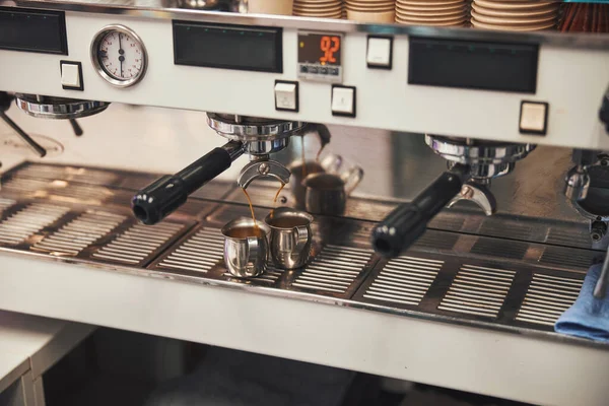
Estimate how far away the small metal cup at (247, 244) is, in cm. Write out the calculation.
Endpoints: (244, 217), (244, 278)
Actual size ≈ 6.5 cm
Size in the image = 278 - 217 = 61 px
Focal length ≈ 1350 px
Distance = focal length · actual size / size in the image = 1350 · 6.5 / 61 = 143.9 cm
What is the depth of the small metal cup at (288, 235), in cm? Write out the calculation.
Endpoints: (288, 208), (288, 270)
Actual size ≈ 6.7 cm
Size in the image = 270 - 208 = 62 px
Distance = focal length · actual size / size in the image = 1350 · 6.7 / 62 = 145.9 cm
